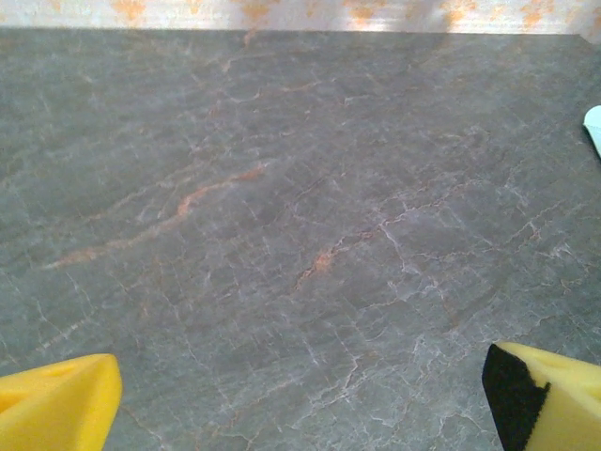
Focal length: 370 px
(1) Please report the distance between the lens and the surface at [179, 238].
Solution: It's about 26.6 cm away.
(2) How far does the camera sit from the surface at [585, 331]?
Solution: It's 26.5 cm away.
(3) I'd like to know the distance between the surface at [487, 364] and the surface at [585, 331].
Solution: Best guess: 24.3 cm.
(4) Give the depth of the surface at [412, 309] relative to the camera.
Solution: 25.7 cm, roughly.
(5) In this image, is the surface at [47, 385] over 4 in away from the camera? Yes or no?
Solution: No.
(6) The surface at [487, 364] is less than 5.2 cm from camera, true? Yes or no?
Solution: No.
